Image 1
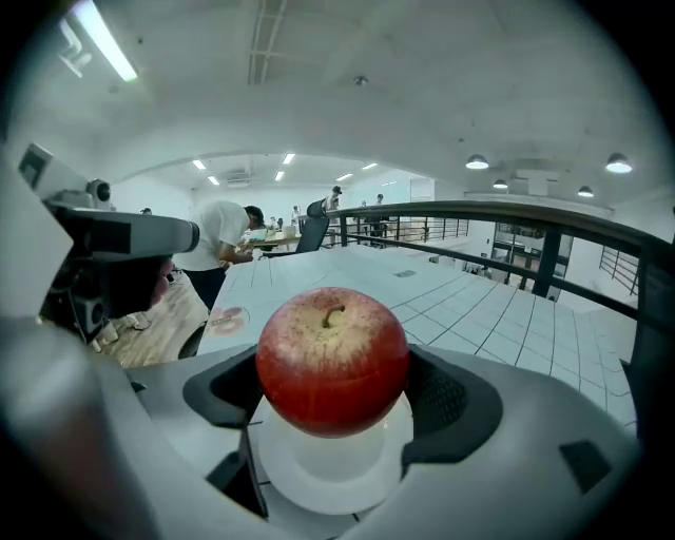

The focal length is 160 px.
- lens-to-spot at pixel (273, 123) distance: 2.0 metres
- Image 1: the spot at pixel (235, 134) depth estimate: 1.8 metres
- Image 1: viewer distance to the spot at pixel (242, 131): 1.9 metres
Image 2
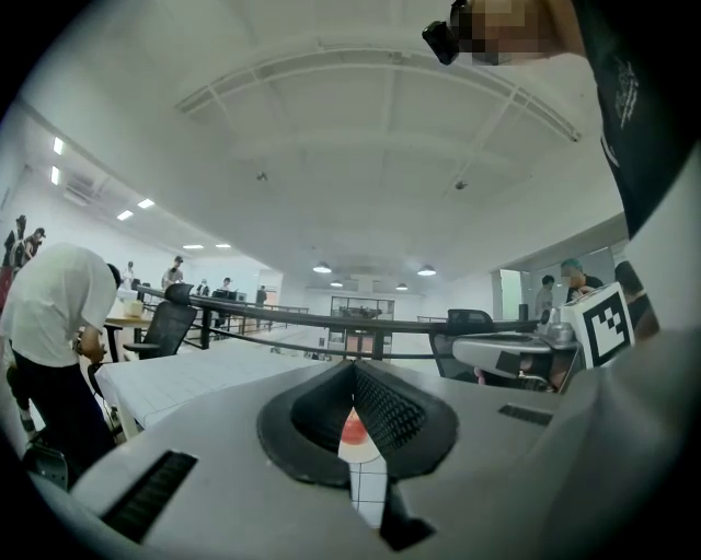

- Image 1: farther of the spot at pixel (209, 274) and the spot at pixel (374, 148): The spot at pixel (374, 148)
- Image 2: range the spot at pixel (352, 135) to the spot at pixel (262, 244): 3.2 metres
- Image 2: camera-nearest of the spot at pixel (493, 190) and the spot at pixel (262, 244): The spot at pixel (493, 190)
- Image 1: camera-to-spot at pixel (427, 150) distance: 3.2 metres
